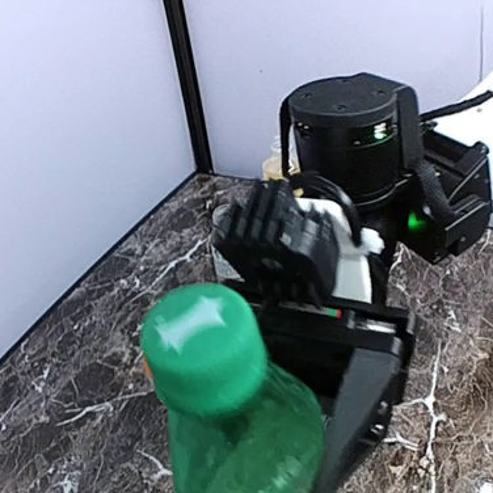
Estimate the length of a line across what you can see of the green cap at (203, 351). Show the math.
Real size ≈ 2.8 cm
Opposite edges: (149, 369), (259, 333)
Size in the image = sqrt((259 - 149)^2 + (369 - 333)^2) = 116 px
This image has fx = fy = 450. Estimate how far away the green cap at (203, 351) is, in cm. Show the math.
Depth = focal length * real size / size in the image = 450 * 2.8 / 116 = 10.9 cm
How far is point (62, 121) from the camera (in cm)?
68.8
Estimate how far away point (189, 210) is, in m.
0.893
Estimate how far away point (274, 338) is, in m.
0.199
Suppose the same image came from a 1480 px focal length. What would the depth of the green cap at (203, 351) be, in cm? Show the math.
Depth = focal length * real size / size in the image = 1480 * 2.8 / 116 = 35.7 cm
